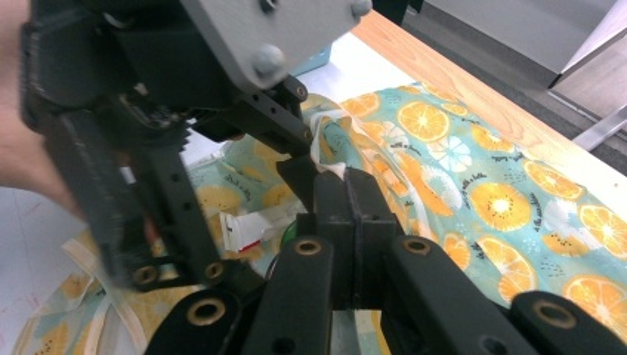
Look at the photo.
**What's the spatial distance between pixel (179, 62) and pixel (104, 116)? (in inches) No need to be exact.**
1 inch

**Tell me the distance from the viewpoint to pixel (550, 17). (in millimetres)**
Its depth is about 1299 millimetres.

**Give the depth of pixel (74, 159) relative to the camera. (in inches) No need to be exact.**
Pixel (74, 159) sits about 3 inches away.

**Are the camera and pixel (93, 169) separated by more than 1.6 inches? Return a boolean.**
true

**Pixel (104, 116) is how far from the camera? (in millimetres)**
Maybe 75 millimetres.

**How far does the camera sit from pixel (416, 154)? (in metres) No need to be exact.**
0.29 metres.

